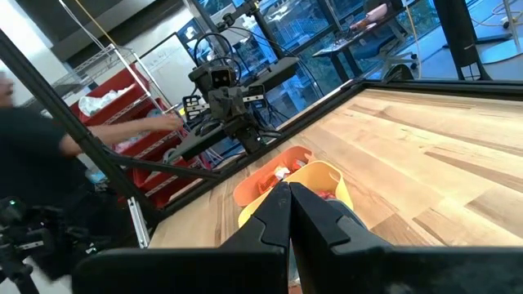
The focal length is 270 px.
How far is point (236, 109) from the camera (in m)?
0.584
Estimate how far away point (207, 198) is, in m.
0.723
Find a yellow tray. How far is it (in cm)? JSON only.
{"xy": [319, 175], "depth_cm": 41.6}
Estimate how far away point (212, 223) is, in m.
0.577
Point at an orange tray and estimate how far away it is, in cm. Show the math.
Location: (246, 193)
Edges: (234, 200), (306, 149)
Apparent span = √((306 - 234)² + (200 - 149)²) = 88 px
True span ≈ 16.6 cm
Depth = focal length · true span / apparent span = 270 · 16.6 / 88 = 50.9 cm
